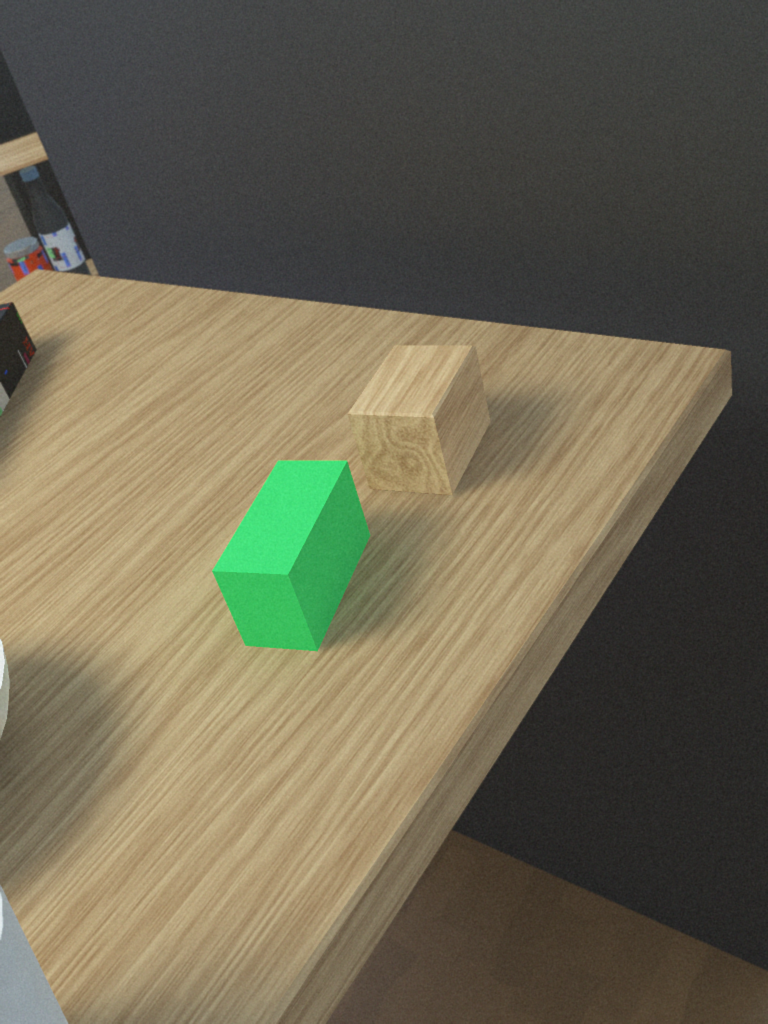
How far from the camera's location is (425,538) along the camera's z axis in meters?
0.45

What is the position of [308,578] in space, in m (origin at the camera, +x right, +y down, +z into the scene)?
(-0.029, 0.026, 0.398)

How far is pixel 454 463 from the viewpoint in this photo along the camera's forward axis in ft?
1.52

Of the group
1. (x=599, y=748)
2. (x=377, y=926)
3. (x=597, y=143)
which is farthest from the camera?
(x=599, y=748)

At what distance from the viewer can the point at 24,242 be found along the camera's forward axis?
6.513 feet

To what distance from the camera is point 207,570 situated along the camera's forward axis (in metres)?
0.46

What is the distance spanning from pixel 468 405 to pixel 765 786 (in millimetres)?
497

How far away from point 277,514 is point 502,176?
0.931ft

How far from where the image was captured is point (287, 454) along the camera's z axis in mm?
523

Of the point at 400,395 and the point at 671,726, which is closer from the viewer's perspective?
the point at 400,395

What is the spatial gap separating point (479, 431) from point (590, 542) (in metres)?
0.09

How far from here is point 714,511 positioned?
2.153ft

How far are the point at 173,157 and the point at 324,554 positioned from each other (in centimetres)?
43.9

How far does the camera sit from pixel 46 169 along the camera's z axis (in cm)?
239.0

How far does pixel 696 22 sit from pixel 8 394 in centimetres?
44.4

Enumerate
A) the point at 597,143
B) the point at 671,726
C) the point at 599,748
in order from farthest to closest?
the point at 599,748
the point at 671,726
the point at 597,143

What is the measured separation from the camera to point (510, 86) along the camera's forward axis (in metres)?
0.55

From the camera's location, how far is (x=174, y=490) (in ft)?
1.71

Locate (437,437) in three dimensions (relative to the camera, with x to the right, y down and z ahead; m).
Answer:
(0.023, -0.032, 0.445)

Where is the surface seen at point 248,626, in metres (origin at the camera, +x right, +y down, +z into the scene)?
(-0.054, 0.046, 0.410)

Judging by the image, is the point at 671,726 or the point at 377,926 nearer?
the point at 377,926

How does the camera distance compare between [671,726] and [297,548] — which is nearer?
[297,548]

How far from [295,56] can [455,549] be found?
1.155 feet
